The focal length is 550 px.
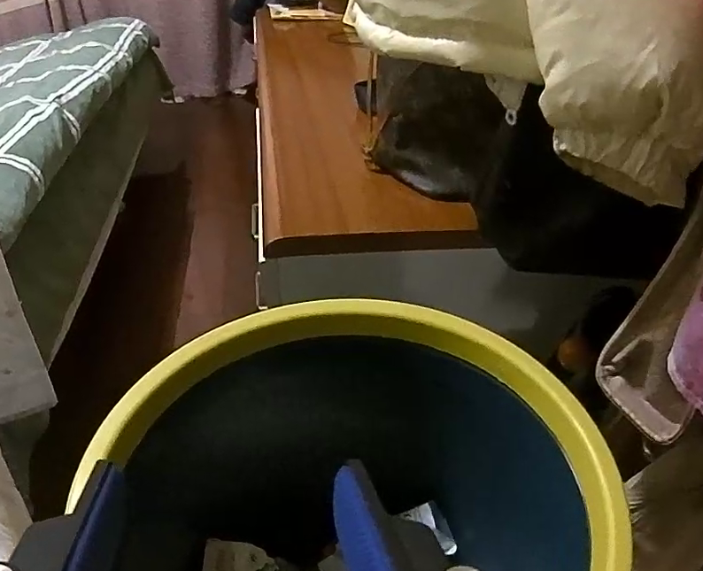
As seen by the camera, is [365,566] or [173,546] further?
[173,546]

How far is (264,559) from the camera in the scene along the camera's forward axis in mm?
303

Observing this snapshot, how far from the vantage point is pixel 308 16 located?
159.2cm

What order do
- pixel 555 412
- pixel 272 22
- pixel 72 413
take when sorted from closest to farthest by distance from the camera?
pixel 555 412
pixel 72 413
pixel 272 22

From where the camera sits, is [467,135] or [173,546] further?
[467,135]

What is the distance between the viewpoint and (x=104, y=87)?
1.239 m

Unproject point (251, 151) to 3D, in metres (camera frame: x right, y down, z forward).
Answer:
(-0.409, -0.572, 2.244)

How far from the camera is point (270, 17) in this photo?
164.5 cm

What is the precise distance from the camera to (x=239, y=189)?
6.614 feet

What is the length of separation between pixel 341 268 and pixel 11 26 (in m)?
2.740

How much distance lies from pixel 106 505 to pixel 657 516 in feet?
1.257

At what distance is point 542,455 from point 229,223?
5.576 ft

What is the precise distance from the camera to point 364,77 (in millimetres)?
1049

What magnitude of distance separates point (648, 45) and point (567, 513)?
0.207 meters

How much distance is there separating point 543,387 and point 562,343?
0.255m

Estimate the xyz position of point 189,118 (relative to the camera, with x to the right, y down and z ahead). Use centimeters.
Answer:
(-77.7, -85.8, 257.2)

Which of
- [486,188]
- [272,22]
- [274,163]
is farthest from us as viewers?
[272,22]

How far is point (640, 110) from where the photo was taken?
21.2 cm

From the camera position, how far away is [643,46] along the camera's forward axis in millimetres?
195

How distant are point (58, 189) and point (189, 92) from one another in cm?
186.4

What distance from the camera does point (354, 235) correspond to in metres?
0.585

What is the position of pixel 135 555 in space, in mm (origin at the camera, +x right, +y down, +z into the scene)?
(-96, 125, 215)

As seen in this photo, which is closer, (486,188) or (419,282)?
(486,188)
